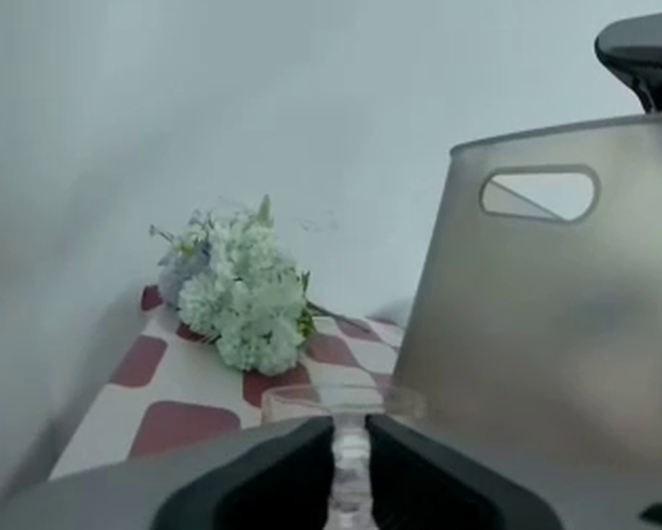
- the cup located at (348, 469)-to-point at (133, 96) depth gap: 305 mm.
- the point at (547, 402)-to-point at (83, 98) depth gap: 249 mm.
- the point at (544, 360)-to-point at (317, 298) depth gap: 398 mm.
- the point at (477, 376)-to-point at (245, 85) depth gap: 254 mm.
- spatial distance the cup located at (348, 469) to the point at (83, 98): 577 mm.
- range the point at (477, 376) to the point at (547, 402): 54 mm.
